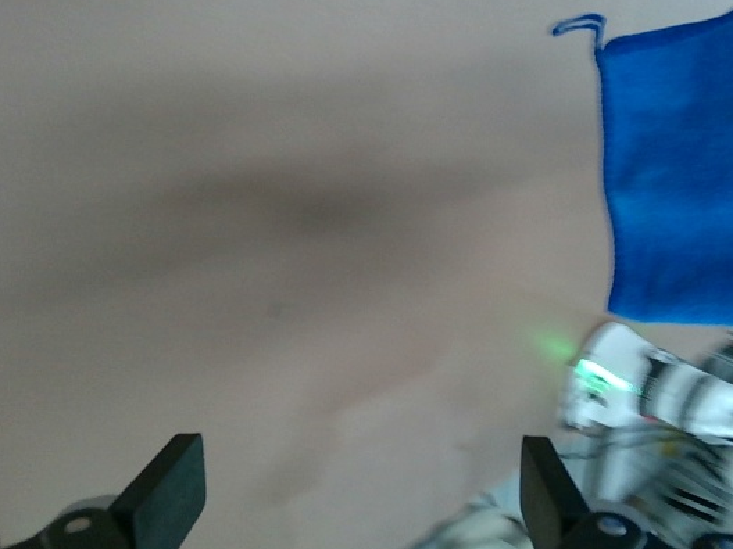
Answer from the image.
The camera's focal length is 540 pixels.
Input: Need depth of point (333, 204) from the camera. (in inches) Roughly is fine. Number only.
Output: 24
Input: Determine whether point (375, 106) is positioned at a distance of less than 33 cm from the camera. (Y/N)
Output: N.
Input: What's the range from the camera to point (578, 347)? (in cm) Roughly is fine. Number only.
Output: 100
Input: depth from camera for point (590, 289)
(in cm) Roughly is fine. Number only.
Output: 96
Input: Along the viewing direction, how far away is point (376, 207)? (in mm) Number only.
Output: 640
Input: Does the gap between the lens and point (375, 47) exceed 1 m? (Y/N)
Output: N.
